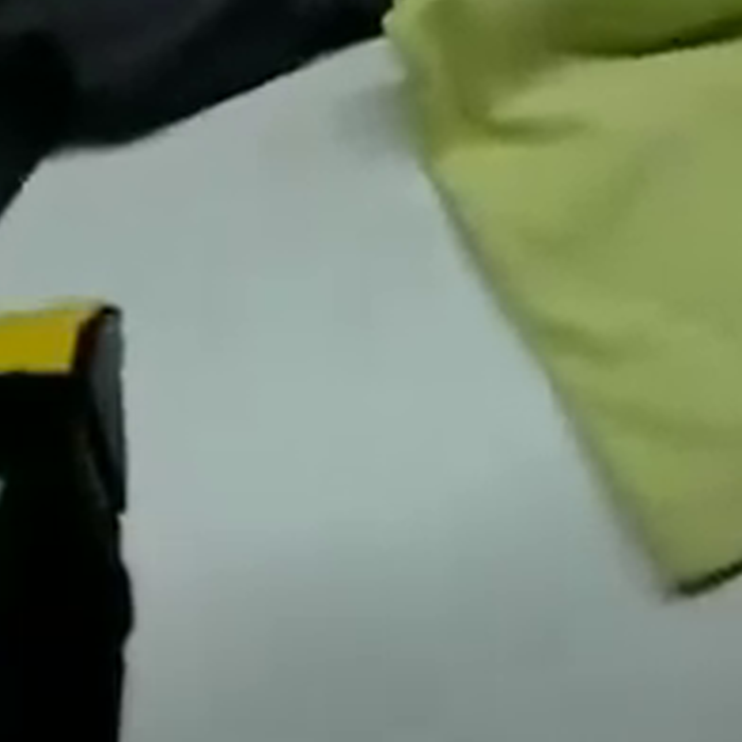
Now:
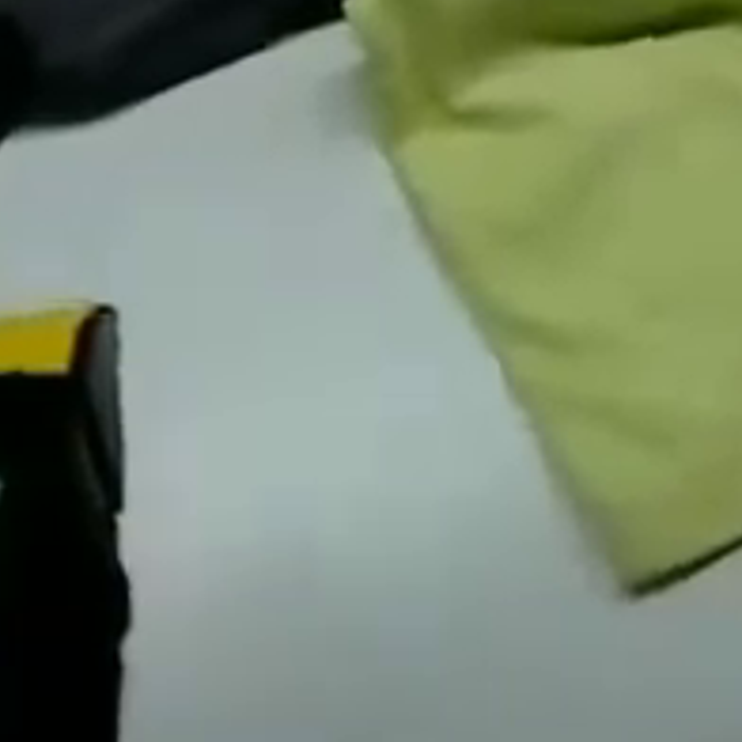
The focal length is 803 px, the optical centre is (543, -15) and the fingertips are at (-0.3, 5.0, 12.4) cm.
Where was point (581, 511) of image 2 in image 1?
[623, 514]
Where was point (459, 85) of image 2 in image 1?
[500, 99]
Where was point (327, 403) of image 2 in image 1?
[371, 417]
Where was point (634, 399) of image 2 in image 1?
[674, 404]
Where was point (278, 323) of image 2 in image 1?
[322, 339]
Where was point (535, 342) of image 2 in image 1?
[578, 351]
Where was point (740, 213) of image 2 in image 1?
out of view
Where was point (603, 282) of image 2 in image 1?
[642, 290]
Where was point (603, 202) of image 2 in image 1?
[642, 212]
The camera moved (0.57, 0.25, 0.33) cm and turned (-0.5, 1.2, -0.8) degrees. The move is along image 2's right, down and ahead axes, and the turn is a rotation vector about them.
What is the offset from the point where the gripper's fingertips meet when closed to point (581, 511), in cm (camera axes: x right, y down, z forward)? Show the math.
Same point in image 1: (623, 514)
Lens distortion: too large to triangulate
Depth by eye ≈ 15.0 cm
Right of the camera ≈ 0.9 cm
Down from the camera ≈ 11.7 cm
Offset = (right, down, depth) − fingertips = (0.9, 11.7, 15.0) − (-0.3, 5.0, 12.4) = (1.2, 6.7, 2.6) cm
Between the fingers? no
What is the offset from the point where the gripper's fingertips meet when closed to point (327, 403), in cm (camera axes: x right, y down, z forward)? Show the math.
Same point in image 1: (371, 417)
Lens distortion: too large to triangulate
Depth by eye ≈ 16.6 cm
Right of the camera ≈ -5.1 cm
Down from the camera ≈ 9.9 cm
Offset = (right, down, depth) − fingertips = (-5.1, 9.9, 16.6) − (-0.3, 5.0, 12.4) = (-4.8, 4.9, 4.2) cm
Between the fingers? no
